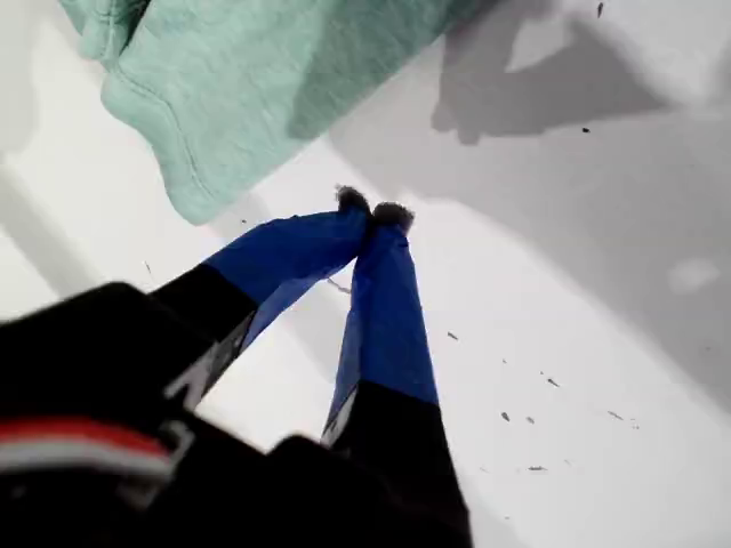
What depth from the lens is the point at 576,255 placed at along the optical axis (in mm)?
174

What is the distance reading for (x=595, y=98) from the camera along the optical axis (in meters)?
0.149

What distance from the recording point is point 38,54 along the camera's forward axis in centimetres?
26.9

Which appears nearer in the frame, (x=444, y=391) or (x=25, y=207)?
(x=444, y=391)

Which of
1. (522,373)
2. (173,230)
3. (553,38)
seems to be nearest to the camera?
(553,38)

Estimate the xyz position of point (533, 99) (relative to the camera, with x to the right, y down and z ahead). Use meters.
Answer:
(0.048, -0.048, 0.156)

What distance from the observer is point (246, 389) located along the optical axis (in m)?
0.327

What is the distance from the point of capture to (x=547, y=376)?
20.6cm

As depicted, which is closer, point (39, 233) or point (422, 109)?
point (422, 109)

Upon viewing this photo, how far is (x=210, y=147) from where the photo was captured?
0.744 ft

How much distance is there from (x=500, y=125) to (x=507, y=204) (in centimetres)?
2.6

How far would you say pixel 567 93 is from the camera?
15.1cm

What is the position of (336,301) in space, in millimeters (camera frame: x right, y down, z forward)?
(-11, 12, 244)

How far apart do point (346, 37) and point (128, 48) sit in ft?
0.325

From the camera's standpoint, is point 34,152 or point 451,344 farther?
point 34,152

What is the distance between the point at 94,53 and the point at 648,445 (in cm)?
26.0

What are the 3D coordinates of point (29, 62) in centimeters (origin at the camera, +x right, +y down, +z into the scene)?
(-16.3, -10.4, 27.6)

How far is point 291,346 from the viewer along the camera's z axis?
279 mm

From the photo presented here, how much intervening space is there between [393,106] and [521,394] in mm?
119

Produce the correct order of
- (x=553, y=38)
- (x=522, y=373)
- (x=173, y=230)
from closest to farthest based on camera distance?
1. (x=553, y=38)
2. (x=522, y=373)
3. (x=173, y=230)

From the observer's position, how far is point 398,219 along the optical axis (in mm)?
202

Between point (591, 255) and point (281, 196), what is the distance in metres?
0.118

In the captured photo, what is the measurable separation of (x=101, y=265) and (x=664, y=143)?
0.323 metres
